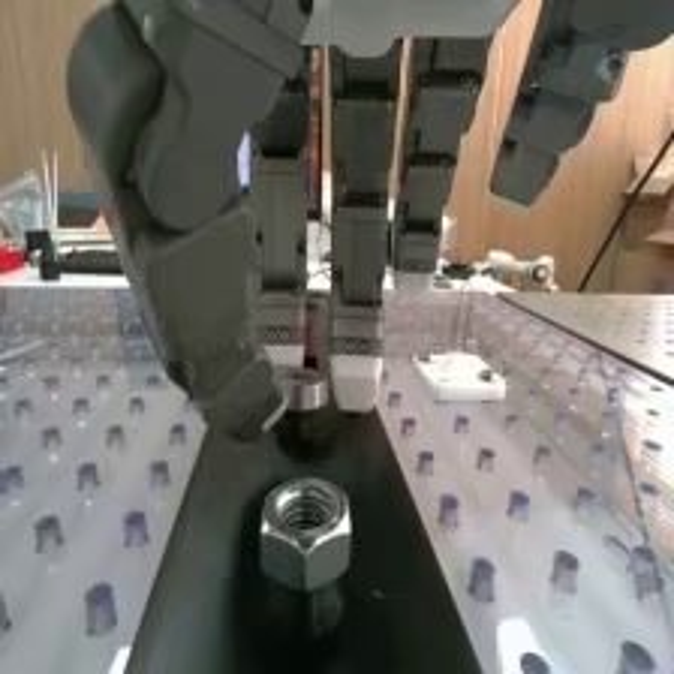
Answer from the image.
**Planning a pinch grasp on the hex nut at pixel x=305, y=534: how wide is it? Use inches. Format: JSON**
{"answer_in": 0.7}

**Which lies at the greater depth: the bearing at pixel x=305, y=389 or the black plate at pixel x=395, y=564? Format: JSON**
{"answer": "bearing"}

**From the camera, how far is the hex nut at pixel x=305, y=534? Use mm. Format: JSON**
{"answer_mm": 80}

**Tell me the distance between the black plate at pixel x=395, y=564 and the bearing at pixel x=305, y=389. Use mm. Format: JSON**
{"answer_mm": 58}

